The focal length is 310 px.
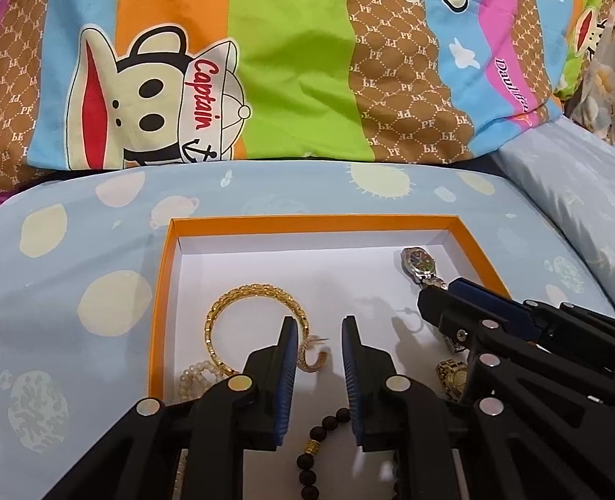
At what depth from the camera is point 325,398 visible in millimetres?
144

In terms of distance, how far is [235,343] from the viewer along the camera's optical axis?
6.21 inches

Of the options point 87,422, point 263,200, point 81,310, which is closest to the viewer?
point 87,422

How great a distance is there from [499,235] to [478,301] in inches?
6.51

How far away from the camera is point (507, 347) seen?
0.085 m

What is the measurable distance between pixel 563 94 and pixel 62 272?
1.142 m

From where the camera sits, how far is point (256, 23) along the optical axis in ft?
0.883

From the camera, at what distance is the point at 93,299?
0.157 metres

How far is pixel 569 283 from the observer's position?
0.227m

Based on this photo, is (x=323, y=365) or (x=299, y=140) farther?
(x=299, y=140)

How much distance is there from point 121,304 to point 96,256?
1.86 inches

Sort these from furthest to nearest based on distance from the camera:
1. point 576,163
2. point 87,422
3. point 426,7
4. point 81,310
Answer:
point 576,163
point 426,7
point 81,310
point 87,422

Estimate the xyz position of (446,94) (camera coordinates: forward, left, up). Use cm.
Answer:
(34.2, -18.5, 20.7)

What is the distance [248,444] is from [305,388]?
88 millimetres

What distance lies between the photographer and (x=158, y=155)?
274 mm

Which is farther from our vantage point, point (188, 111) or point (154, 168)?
point (188, 111)

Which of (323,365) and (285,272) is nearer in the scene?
(323,365)

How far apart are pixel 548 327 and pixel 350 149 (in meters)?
0.289

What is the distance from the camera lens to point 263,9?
265 millimetres

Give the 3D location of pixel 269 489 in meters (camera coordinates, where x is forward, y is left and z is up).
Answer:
(0.109, 0.019, -0.110)

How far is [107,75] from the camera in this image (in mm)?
221

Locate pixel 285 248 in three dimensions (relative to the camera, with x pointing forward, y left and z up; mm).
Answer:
(202, 14, 1)

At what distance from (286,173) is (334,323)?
0.150 metres
